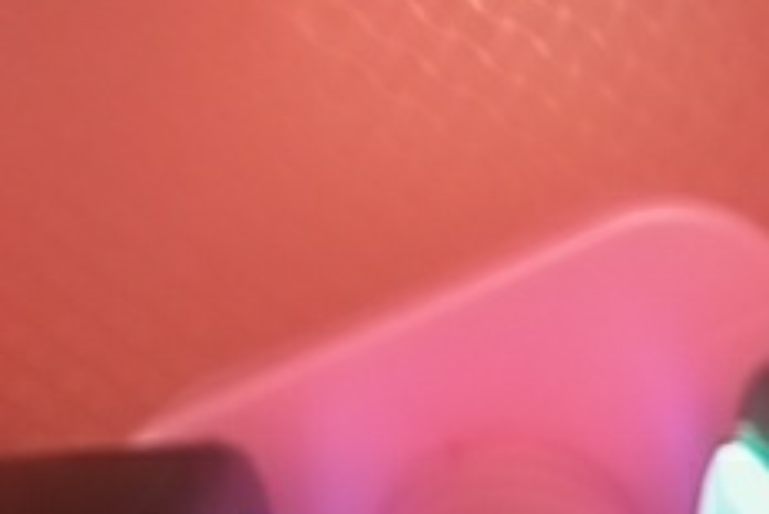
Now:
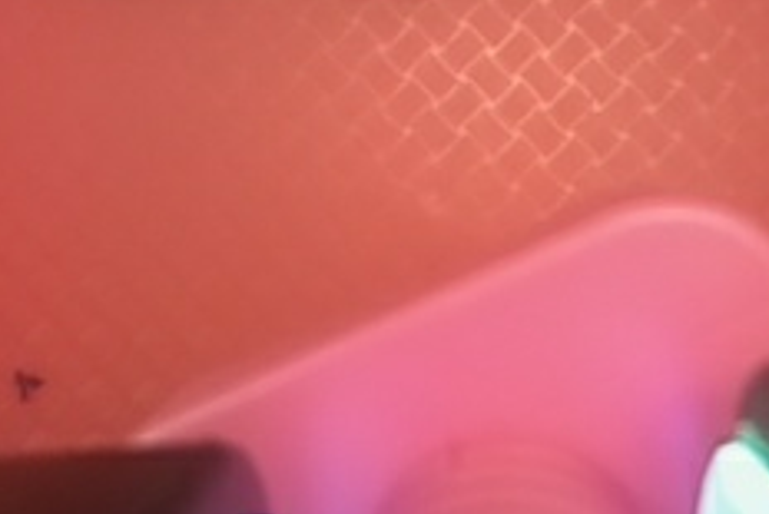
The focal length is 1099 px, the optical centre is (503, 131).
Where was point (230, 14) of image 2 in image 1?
out of view
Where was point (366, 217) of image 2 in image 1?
[246, 52]
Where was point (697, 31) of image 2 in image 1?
out of view
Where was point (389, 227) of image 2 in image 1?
[271, 57]
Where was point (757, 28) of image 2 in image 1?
out of view
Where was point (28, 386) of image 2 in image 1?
out of view
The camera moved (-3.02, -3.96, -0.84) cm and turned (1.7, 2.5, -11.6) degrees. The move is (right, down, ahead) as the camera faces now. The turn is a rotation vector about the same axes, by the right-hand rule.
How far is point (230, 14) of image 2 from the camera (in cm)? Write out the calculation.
Same point in image 1: out of view, so can't triangulate
Depth by eye ≈ 23.7 cm
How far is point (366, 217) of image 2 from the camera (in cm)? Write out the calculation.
Same point in image 1: (246, 52)
Lens distortion: small
With the camera's turn undone = (246, 52) rotated by (-1.7, -2.5, 11.6) degrees = (214, 29)
Shift in y = 29 − 217 = -188 px
Pixels from centre = 29 − 131 = -102 px
Depth = (focal length × move down − pixels from centre × move ahead) ÷ shift = (1099 × (-3.96) − (-102) × (-0.84)) ÷ (-188) = (-4352.04 − 85.68) ÷ (-188) = -4437.72 ÷ (-188) = 23.6 cm
